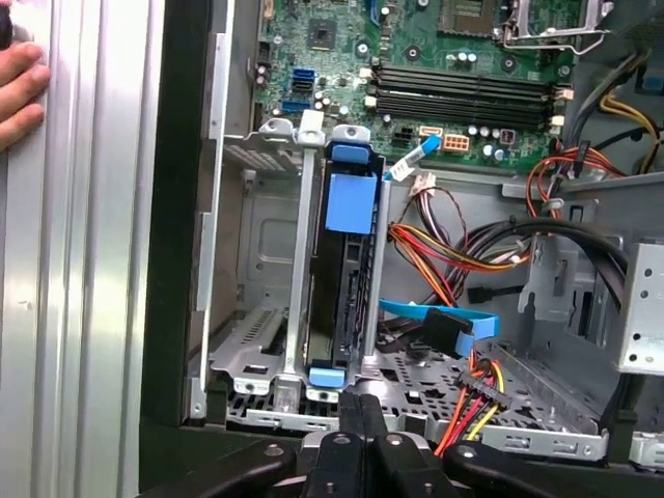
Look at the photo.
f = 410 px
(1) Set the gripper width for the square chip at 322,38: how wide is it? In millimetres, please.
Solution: about 21 millimetres
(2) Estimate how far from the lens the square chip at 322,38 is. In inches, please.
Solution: about 12.5 inches
